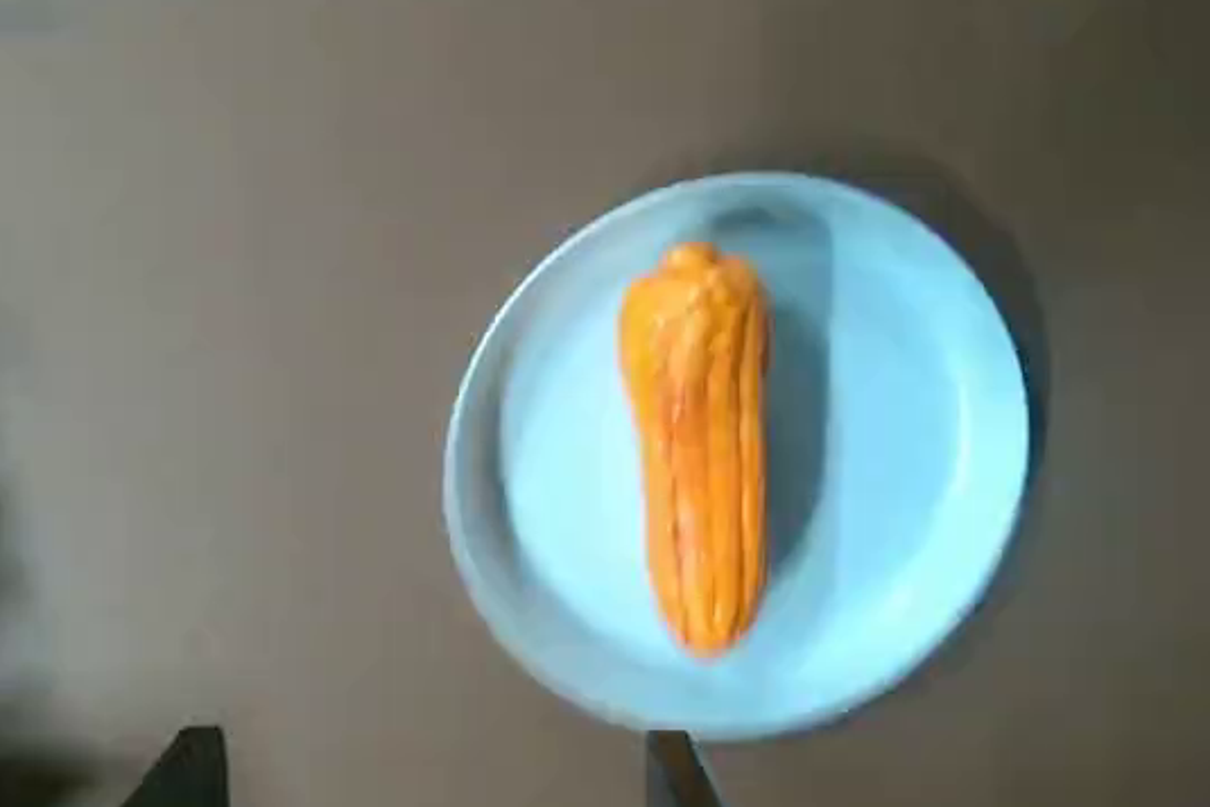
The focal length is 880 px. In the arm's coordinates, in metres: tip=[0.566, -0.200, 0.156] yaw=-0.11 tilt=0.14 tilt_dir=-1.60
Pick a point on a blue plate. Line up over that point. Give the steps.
Blue plate: pixel (896, 383)
Where the gripper would land: (459, 505)
Offset right in the image ≈ 0.144 m
Offset up in the image ≈ 0.038 m
Image right, in the arm's axes = (cos(yaw), sin(yaw)) = (cos(-0.11), sin(-0.11)) = (0.994, -0.110)
Image up, in the arm's axes = (-sin(yaw), cos(yaw)) = (0.110, 0.994)
Move = offset right × image right + offset up × image up = 0.144 × (0.994, -0.110) + 0.038 × (0.110, 0.994) = (0.147, 0.022) m
New position = tip + move = (0.566, -0.200) + (0.147, 0.022) = (0.713, -0.178) m
Distance to move = √(0.147² + 0.022²) = 0.149 m
Lined up to begin with (within 0.02 m)? 0.149 ≥ 0.02, so no
